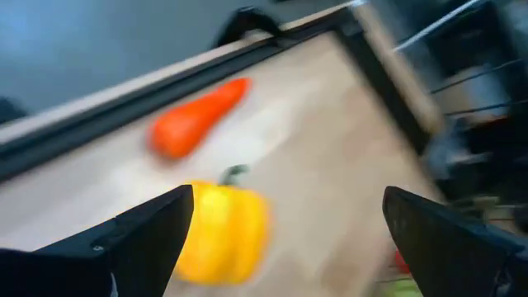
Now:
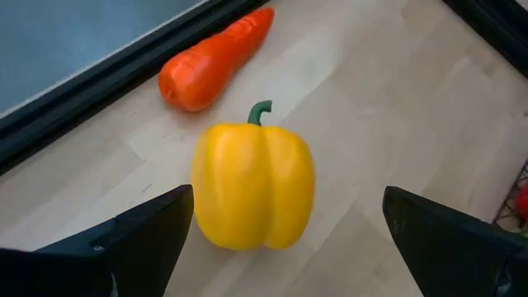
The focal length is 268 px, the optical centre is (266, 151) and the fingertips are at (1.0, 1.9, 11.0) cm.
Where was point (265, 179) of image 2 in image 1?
[234, 232]
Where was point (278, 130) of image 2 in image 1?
[249, 196]
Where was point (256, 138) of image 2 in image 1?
[231, 199]
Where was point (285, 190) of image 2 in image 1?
[247, 242]
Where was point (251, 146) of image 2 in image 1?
[228, 206]
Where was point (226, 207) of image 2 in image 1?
[203, 250]
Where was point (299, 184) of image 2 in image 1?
[258, 238]
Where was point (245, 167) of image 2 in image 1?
[222, 221]
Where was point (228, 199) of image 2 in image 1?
[205, 244]
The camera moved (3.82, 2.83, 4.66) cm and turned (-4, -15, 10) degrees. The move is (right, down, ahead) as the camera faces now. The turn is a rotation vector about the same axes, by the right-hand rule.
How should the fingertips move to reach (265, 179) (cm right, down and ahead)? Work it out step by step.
Match in image 1: (234, 232)
Lens distortion: small
With the camera's turn undone = (234, 232) rotated by (4, 15, -10) degrees = (317, 211)
Disparity in x = 317 - 265 = 52 px
Pixels from centre = 317 - 266 = 51 px
Depth = (focal length * move right - pixels from centre * move ahead) / disparity = (268 * 3.82 - 51 * 4.66) / 52 = (1023.76 - 237.66) / 52 = 786.1 / 52 = 15.1 cm
Right of the camera = (x - centre x) * depth / focal length = (265 - 266) * 15.1 / 268 = -0.1 cm
Down from the camera = (y - centre y) * depth / focal length = (179 - 151) * 15.1 / 268 = 1.6 cm
From the fingertips = (right, down, depth) - fingertips = (-0.1, 1.6, 15.1) - (1.0, 1.9, 11.0) = (-1.1, -0.3, 4.1) cm
Would closing now pinch that exact spot? no
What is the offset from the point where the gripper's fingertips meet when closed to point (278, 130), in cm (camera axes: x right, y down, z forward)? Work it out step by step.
Match in image 1: (249, 196)
Lens distortion: small
With the camera's turn undone = (249, 196) rotated by (4, 15, -10) degrees = (326, 174)
Disparity in x = 326 - 278 = 48 px
Pixels from centre = 326 - 266 = 60 px
Depth = (focal length * move right - pixels from centre * move ahead) / disparity = (268 * 3.82 - 60 * 4.66) / 48 = (1023.76 - 279.6) / 48 = 744.16 / 48 = 15.5 cm
Right of the camera = (x - centre x) * depth / focal length = (278 - 266) * 15.5 / 268 = 0.7 cm
Down from the camera = (y - centre y) * depth / focal length = (130 - 151) * 15.5 / 268 = -1.2 cm
From the fingertips = (right, down, depth) - fingertips = (0.7, -1.2, 15.5) - (1.0, 1.9, 11.0) = (-0.3, -3.1, 4.5) cm
Would closing now pinch that exact spot? no
